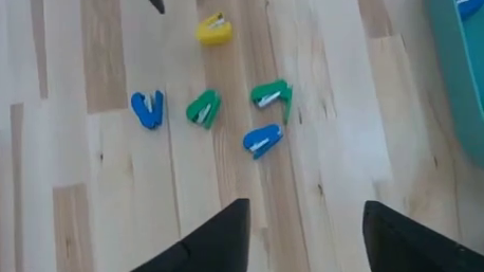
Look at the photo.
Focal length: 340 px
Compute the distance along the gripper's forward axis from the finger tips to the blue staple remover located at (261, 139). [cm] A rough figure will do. 23 centimetres
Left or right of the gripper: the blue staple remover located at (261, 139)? left
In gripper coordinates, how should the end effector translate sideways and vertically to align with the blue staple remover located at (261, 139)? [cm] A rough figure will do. left by 3 centimetres and down by 5 centimetres
